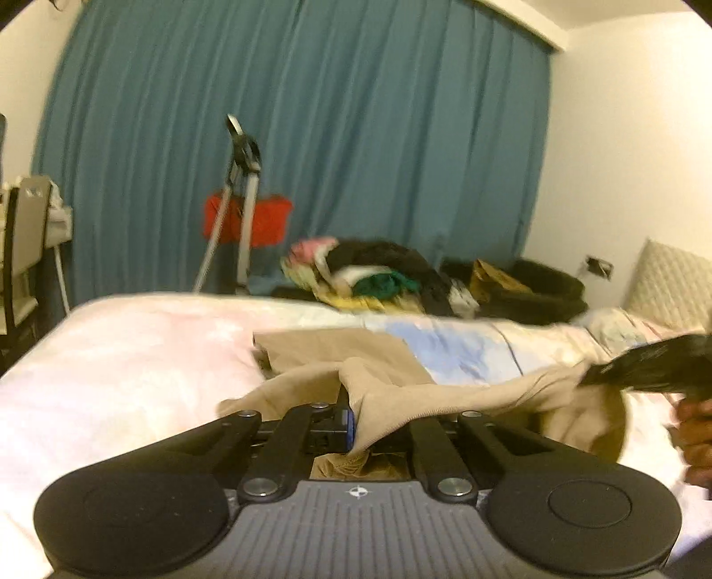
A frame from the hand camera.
Prompt: Estimate depth: pixel (103, 401). Measure in cm. Roughly is fine.
Response: 30 cm.

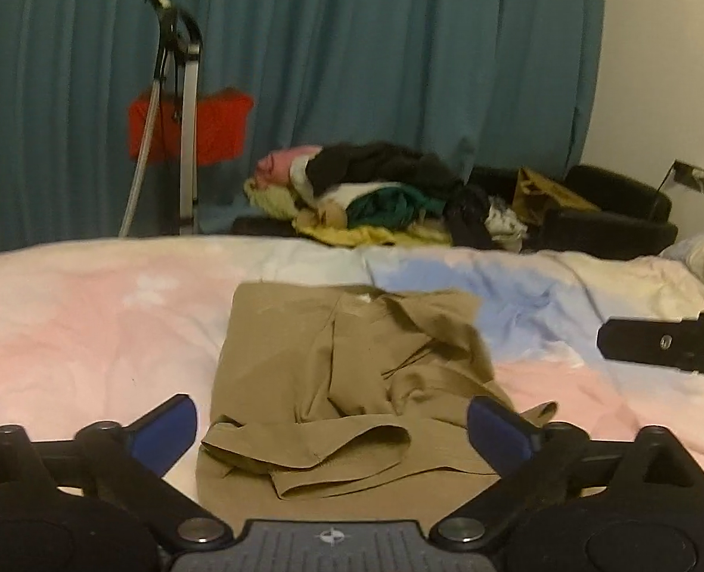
Prompt: Estimate depth: pixel (624, 126). Measure in cm. Roughly is fine.
Response: 164 cm.

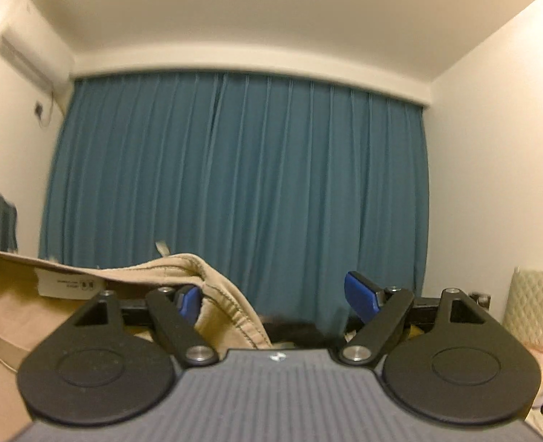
Prompt: Estimate depth: pixel (153, 209). Measure in cm. Roughly is fine.
Response: 183 cm.

